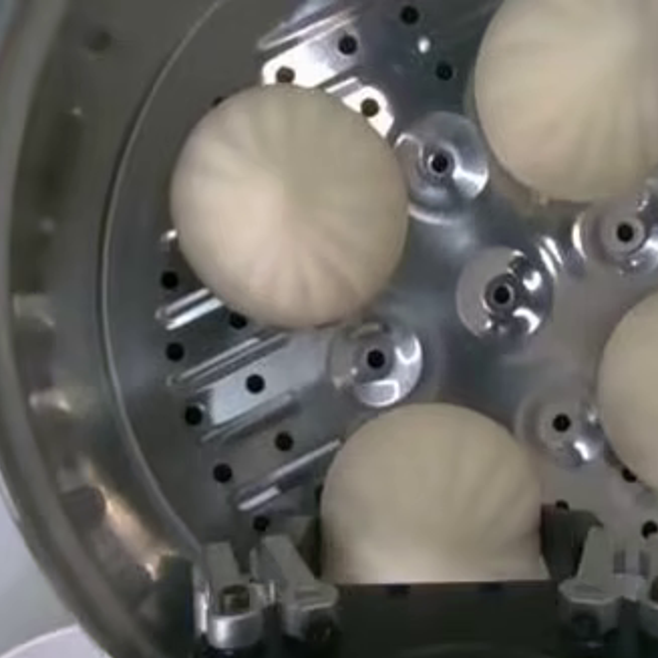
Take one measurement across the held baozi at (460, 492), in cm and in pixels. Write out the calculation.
Physical size ≈ 7.8 cm
Edges: (322, 496), (539, 491)
Apparent size = √((539 − 322)² + (496 − 491)²) = 217 px
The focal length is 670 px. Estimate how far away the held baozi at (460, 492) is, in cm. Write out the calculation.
Distance = focal length × physical size ÷ apparent size = 670 × 7.8 ÷ 217 = 24.1 cm
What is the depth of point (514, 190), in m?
0.239
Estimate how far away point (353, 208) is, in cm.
19.6
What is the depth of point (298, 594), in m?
0.148
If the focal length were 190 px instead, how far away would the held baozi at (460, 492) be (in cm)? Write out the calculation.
Distance = focal length × physical size ÷ apparent size = 190 × 7.8 ÷ 217 = 6.8 cm
